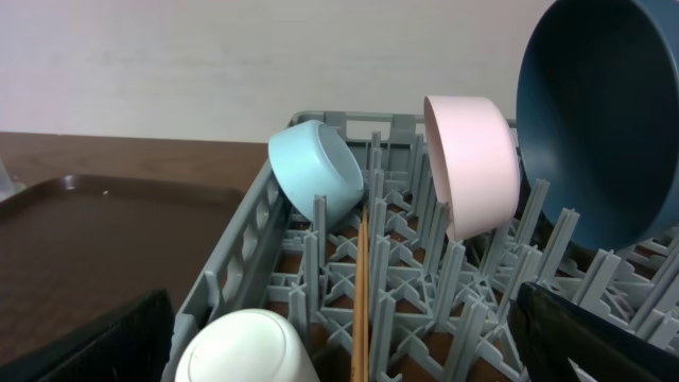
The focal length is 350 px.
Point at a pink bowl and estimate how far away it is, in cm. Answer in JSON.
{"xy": [472, 150], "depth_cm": 22.6}
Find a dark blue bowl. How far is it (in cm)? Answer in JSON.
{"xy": [597, 97], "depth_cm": 29.9}
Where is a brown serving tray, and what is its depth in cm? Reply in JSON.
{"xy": [109, 238], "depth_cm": 38.6}
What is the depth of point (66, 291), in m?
0.317
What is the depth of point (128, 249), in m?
0.369
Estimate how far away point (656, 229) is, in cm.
21.0
